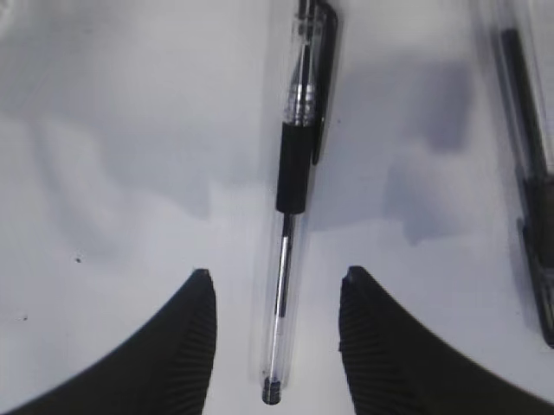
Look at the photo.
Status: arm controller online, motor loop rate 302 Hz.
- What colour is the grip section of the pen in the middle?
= The grip section is black.
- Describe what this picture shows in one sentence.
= A clear pen with black parts lies on a pale surface between two dark gripper fingers, with another dark and clear pen-like object partly in view at the right edge.
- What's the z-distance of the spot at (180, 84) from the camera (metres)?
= 0.142
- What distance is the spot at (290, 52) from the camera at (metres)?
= 0.133
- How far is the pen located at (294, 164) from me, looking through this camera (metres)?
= 0.137
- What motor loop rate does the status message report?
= The reported motor loop rate is 302 Hz.
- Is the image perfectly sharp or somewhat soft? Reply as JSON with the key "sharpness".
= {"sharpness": "somewhat soft"}
